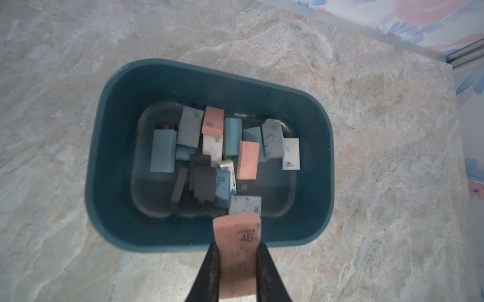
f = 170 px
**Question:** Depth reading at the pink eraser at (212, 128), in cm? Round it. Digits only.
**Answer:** 20

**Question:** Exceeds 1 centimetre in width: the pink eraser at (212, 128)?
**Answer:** yep

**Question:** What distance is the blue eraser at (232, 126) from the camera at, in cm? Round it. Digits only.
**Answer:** 21

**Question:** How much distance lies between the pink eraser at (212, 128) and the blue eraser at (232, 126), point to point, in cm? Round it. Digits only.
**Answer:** 3

